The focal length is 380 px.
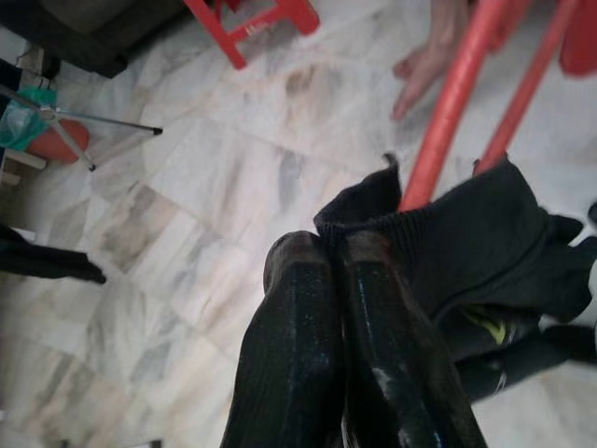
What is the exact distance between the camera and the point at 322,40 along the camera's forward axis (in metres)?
1.137

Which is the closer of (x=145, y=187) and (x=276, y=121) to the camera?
(x=276, y=121)

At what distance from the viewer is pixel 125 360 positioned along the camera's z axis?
116.9cm

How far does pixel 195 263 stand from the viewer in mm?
1135

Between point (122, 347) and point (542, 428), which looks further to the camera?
point (122, 347)

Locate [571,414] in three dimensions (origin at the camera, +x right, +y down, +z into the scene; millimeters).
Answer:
(461, 330, 636)

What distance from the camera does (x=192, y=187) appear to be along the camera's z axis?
4.044 feet

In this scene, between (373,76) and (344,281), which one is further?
(373,76)

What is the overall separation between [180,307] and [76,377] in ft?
1.660

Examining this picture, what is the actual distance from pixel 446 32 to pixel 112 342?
4.191ft

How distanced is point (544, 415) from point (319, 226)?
77.9 cm

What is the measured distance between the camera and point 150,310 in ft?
3.850

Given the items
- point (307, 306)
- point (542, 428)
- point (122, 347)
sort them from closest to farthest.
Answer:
point (307, 306)
point (542, 428)
point (122, 347)

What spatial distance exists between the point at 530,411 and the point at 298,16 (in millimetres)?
1132

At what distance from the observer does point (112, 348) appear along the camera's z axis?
1.211 metres

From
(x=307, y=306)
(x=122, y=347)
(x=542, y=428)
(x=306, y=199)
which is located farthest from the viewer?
(x=122, y=347)

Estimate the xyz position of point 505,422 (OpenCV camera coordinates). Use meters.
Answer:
(0.371, 0.364, 0.674)

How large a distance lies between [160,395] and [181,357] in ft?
0.407

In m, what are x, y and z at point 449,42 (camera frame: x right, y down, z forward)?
(0.293, -0.354, 0.738)

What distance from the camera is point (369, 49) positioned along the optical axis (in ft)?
3.420

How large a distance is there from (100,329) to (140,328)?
20.0 centimetres

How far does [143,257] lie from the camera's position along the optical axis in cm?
125.8

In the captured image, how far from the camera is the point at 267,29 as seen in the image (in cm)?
127.5
